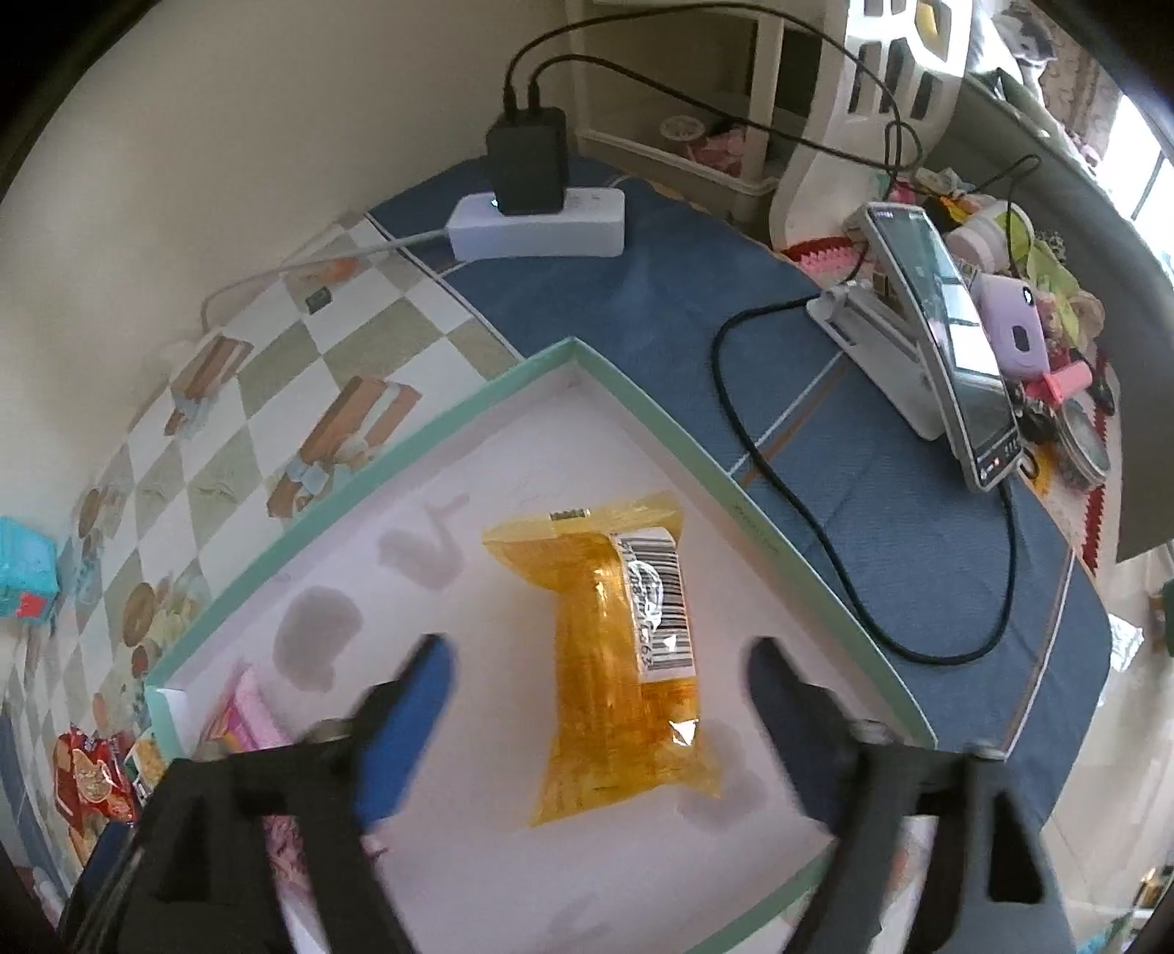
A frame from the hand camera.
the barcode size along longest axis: 4.6 centimetres
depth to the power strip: 23.7 centimetres
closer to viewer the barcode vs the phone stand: The barcode
